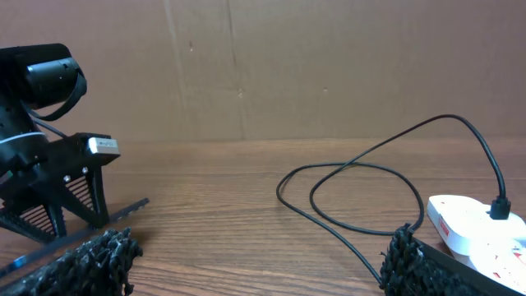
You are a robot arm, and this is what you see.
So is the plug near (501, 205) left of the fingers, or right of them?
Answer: Right, no doubt.
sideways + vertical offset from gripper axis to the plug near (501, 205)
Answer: Move 9.1 inches to the right and 3.4 inches down.
